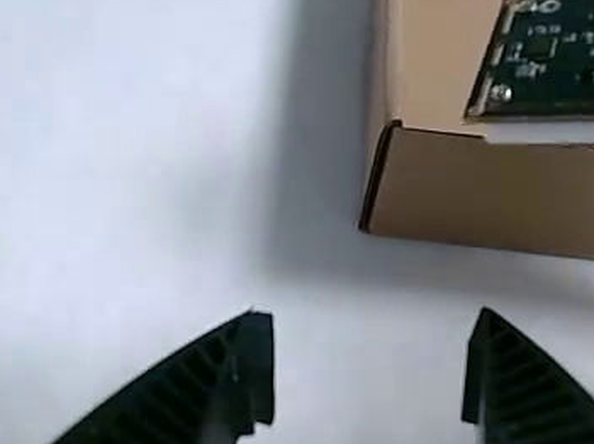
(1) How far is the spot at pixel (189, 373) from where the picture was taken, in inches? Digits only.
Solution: 4.5
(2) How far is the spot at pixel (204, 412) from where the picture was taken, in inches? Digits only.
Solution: 4.2
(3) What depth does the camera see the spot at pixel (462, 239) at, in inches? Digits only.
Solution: 9.8
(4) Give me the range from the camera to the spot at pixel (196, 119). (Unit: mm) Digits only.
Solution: 278
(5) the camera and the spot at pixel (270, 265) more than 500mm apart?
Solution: no
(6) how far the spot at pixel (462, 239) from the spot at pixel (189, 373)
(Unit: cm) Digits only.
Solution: 15.3
